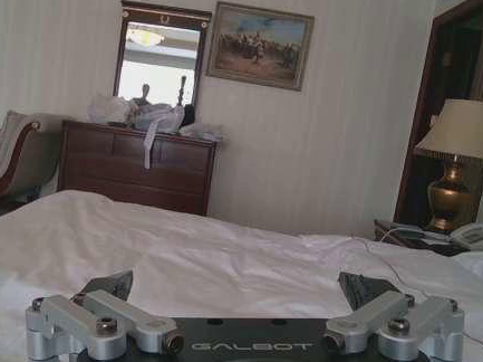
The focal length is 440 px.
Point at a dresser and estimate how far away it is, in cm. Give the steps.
Position in the image: (139, 162)
Endpoints: (60, 152), (211, 178)
Size in pixels = √((211 − 60)² + (178 − 152)²) = 153 px
Physical size ≈ 116.0 cm
Depth = focal length × physical size / size in pixels = 440 × 116.0 / 153 = 333.6 cm
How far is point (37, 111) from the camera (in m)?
3.79
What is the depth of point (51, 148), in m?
3.51
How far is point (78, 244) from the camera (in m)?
1.21
